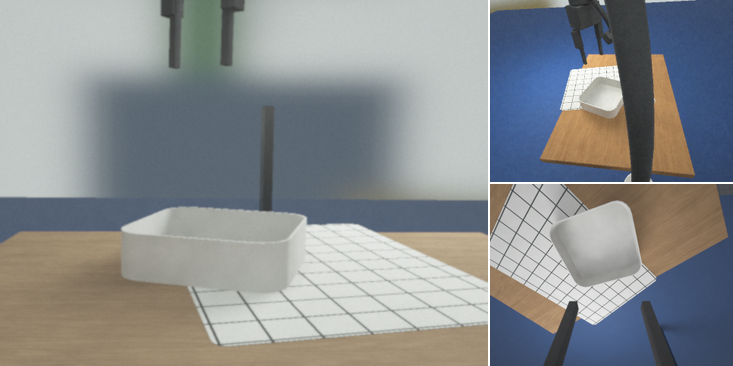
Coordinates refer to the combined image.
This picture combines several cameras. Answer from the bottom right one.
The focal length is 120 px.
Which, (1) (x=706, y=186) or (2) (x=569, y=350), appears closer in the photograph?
(1) (x=706, y=186)

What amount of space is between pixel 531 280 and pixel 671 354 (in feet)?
4.637

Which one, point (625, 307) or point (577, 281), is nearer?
point (577, 281)

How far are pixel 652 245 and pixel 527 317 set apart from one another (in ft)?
1.796

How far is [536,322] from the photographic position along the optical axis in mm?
499

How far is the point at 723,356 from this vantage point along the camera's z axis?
1.828m

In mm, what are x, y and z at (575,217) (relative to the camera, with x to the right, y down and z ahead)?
(-91, -143, 296)

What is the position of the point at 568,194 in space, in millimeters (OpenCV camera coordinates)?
(-99, -187, 274)

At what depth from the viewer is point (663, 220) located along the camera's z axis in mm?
304

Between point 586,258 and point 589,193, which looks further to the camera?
point 586,258

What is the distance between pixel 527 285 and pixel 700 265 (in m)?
1.247

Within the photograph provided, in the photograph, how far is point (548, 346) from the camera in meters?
1.658

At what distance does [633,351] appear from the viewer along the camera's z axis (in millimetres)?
1736

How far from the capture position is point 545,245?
1.093 ft

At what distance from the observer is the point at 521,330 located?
1473mm

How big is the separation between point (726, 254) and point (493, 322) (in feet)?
8.168

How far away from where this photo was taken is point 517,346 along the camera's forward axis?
5.441ft
